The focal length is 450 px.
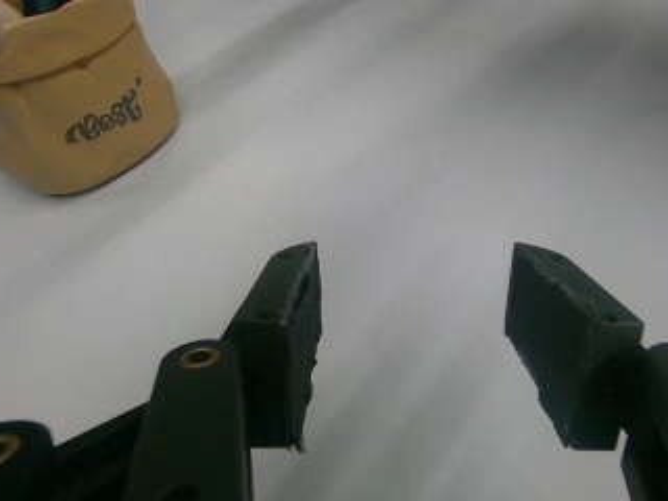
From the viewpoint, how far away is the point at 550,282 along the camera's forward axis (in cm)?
8.1

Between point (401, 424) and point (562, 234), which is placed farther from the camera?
point (562, 234)

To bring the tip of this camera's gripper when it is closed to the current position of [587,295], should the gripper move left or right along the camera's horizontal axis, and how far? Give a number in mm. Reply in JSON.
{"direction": "right", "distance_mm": 23}

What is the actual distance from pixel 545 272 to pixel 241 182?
0.555ft

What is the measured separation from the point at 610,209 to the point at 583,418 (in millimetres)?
174

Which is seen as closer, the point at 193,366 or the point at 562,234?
the point at 193,366

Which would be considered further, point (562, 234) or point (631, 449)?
point (562, 234)

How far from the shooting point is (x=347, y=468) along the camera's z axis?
15.6 cm

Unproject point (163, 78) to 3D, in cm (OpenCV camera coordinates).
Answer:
(-8.1, -8.3, 22.6)

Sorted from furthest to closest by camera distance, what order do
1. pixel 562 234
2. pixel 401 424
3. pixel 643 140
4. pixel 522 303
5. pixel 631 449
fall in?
pixel 643 140 → pixel 562 234 → pixel 401 424 → pixel 522 303 → pixel 631 449

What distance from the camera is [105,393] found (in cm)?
17.4

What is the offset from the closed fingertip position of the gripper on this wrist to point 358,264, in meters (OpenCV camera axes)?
(-0.009, -0.002, 0.086)

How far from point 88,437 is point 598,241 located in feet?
0.684

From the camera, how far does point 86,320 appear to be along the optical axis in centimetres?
19.0

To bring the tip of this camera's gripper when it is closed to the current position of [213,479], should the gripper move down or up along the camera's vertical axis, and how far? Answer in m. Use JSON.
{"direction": "down", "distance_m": 0.017}

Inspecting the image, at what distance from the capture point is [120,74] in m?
0.198

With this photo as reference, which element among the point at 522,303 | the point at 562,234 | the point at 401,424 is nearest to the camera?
the point at 522,303

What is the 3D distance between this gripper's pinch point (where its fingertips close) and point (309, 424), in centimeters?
8.1

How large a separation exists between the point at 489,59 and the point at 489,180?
3.85 inches

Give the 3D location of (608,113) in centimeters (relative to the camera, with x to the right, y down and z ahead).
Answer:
(15.6, -7.8, 24.3)

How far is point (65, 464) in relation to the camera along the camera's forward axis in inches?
2.48

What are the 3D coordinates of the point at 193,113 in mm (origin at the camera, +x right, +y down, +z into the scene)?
(-75, -73, 251)

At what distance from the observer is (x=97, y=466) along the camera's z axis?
0.066 metres

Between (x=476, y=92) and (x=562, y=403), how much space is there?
8.61 inches

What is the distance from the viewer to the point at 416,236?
0.670 feet

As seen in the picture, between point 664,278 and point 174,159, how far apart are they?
23.8 cm

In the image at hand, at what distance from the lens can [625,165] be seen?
0.731ft
